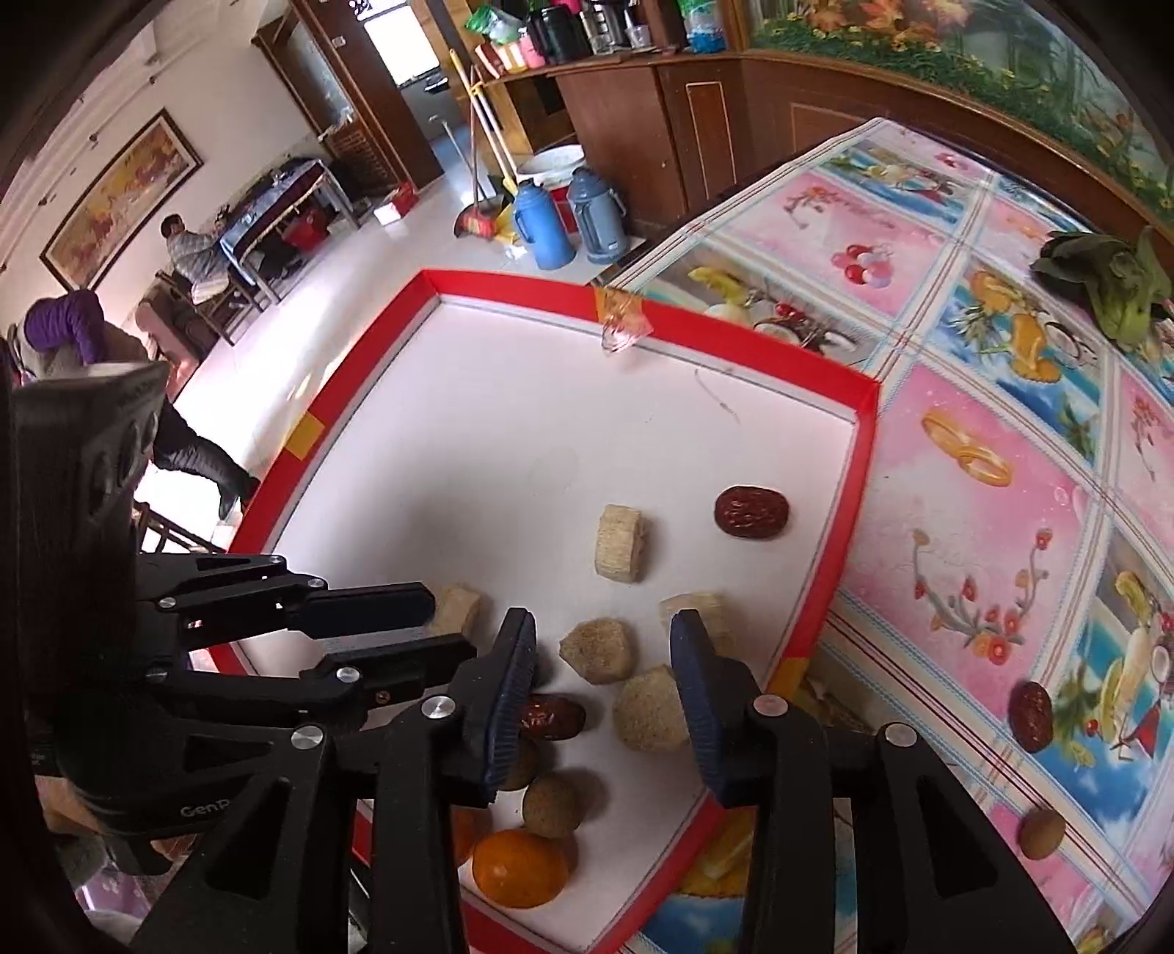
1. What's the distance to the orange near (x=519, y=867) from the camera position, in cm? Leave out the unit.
11.0
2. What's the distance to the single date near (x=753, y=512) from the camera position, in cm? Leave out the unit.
15.5
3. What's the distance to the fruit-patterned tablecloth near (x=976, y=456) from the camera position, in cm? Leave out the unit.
15.4
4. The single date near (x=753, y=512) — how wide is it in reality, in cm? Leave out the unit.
1.9
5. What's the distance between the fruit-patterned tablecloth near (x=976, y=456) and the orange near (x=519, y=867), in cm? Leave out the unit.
24.8
